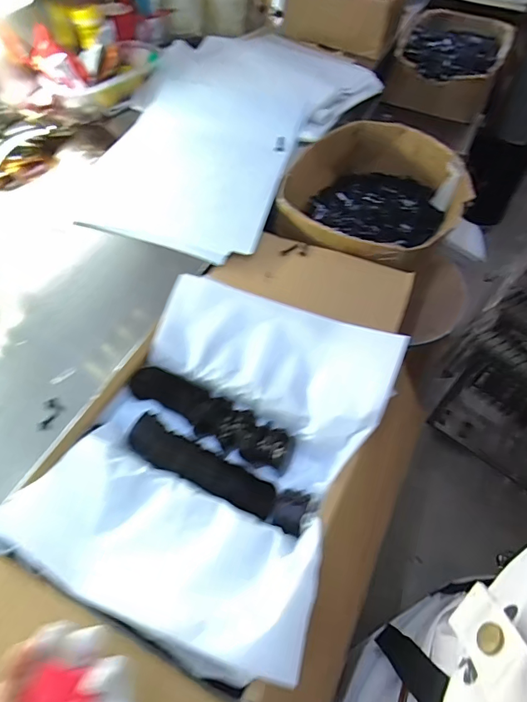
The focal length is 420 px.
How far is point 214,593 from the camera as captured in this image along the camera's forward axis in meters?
0.39

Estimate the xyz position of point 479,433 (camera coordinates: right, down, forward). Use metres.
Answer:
(0.695, 0.264, 1.336)

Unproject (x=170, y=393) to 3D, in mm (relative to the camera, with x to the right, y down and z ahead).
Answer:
(-126, 57, 565)

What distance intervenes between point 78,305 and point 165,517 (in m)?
0.77

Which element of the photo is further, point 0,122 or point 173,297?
point 0,122

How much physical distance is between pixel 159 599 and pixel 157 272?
0.88 meters

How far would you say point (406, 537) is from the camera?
1.28 metres

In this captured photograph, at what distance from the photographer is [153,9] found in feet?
3.23

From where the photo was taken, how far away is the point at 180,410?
55.6 centimetres

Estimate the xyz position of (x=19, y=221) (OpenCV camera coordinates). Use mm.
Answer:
(-527, -281, 890)

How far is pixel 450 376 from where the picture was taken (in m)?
1.49

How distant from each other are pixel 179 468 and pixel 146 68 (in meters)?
0.90

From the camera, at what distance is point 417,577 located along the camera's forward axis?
123.7 centimetres

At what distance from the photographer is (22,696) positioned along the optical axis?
0.28 meters

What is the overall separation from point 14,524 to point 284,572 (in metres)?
0.26

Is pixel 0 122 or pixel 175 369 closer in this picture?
pixel 175 369

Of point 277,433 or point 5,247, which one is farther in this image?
point 5,247

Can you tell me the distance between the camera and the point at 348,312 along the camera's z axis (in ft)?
2.08

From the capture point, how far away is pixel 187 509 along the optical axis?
465 mm

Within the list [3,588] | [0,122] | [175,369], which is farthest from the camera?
[0,122]

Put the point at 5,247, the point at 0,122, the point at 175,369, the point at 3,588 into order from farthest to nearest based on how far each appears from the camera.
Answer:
1. the point at 5,247
2. the point at 0,122
3. the point at 175,369
4. the point at 3,588

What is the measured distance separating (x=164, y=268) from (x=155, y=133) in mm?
375

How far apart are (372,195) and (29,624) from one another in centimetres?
89.0
